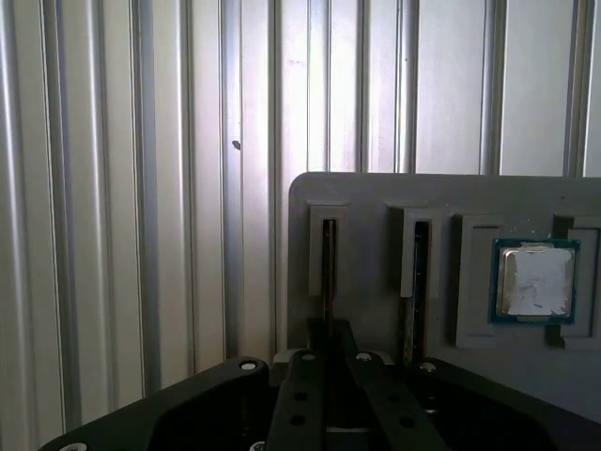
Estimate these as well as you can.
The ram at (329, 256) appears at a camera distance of 6.3 in.
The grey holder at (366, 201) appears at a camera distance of 6.3 in.
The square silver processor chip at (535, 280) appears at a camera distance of 6.1 in.
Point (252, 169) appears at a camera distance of 6.7 in.
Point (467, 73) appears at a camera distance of 6.6 in.
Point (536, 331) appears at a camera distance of 6.6 in.
